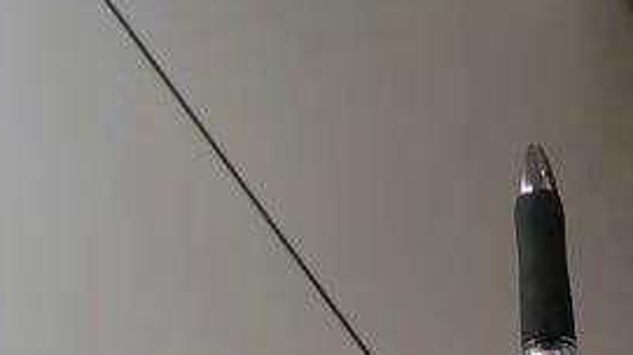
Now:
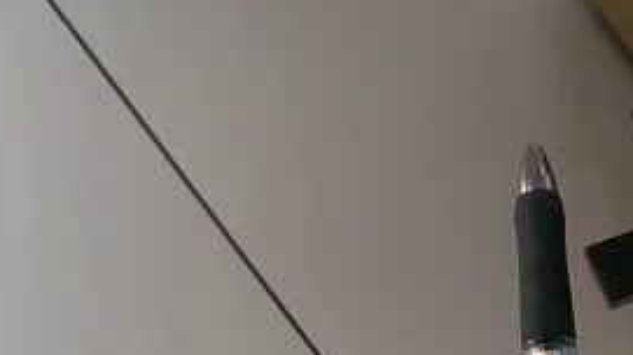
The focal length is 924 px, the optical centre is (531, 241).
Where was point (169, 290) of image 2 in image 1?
[209, 270]
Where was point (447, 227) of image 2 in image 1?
[481, 211]
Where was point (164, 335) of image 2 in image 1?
[204, 314]
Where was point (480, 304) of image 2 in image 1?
[513, 288]
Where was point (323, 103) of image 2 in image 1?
[360, 87]
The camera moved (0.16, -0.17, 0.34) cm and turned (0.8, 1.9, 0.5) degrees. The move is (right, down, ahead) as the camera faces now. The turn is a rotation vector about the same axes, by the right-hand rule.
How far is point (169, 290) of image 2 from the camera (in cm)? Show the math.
In image 1: (209, 270)
Lens distortion: small
With the camera's turn undone = (209, 270) rotated by (-0.8, -1.9, -0.5) degrees = (174, 286)
Disparity in x = 174 - 169 = 5 px, too small to triangulate
Depth by eye ~ 57.0 cm
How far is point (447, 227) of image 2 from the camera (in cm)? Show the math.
In image 1: (481, 211)
Lens distortion: small
With the camera's turn undone = (481, 211) rotated by (-0.8, -1.9, -0.5) degrees = (450, 224)
Disparity in x = 450 - 447 = 3 px, too small to triangulate
Depth by eye ~ 74.9 cm
